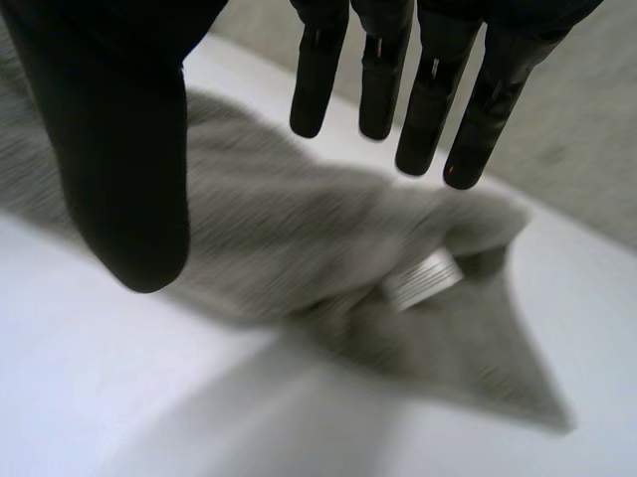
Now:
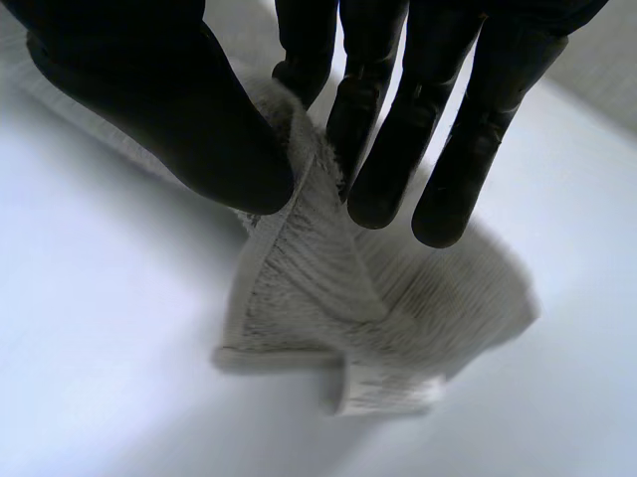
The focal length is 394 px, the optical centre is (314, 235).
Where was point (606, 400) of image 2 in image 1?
[583, 457]
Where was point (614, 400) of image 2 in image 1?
[589, 455]
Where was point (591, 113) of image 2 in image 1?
[489, 178]
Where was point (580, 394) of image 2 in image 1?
[559, 455]
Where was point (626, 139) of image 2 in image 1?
[522, 198]
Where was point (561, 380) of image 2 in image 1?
[539, 444]
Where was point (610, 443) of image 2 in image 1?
out of view
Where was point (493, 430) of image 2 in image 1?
out of view
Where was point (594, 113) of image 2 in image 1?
[491, 178]
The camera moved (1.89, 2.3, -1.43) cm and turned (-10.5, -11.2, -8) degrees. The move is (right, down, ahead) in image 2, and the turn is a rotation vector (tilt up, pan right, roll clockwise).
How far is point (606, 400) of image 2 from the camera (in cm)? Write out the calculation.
Same point in image 1: (583, 457)
Lens distortion: small
With the camera's turn undone = (583, 457) rotated by (10.5, 11.2, 8) degrees = (646, 437)
Parallax in x = 646 - 606 = 40 px
Pixels from centre = 646 - 314 = 332 px
Depth = (focal length * move right - pixels from centre * move ahead) / parallax = (394 * 1.89 - 332 * (-1.43)) / 40 = (744.66 - (-474.76)) / 40 = 1219.42 / 40 = 30.5 cm
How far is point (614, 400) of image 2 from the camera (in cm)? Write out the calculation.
Same point in image 1: (589, 455)
Lens distortion: small
With the camera's turn undone = (589, 455) rotated by (10.5, 11.2, 8) degrees = (654, 437)
Parallax in x = 654 - 614 = 40 px
Pixels from centre = 654 - 314 = 340 px
Depth = (focal length * move right - pixels from centre * move ahead) / parallax = (394 * 1.89 - 340 * (-1.43)) / 40 = (744.66 - (-486.2)) / 40 = 1230.86 / 40 = 30.8 cm
